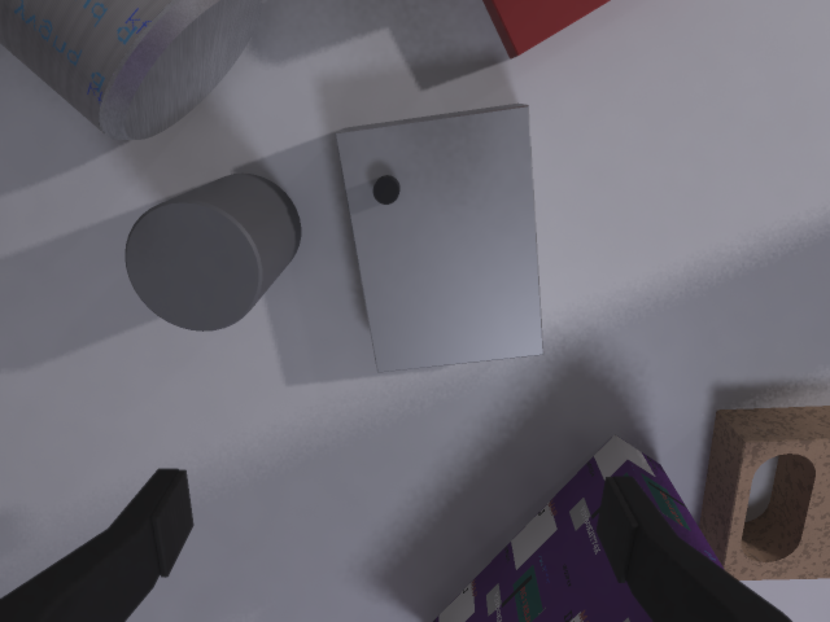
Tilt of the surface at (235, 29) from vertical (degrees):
0 deg
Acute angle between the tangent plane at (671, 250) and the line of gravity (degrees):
90 deg
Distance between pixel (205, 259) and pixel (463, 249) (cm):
9 centimeters
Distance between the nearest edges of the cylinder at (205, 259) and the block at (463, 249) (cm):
2 centimeters
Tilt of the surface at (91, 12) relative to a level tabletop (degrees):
1 deg
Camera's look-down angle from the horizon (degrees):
69 deg
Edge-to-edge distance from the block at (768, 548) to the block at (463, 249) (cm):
9 centimeters
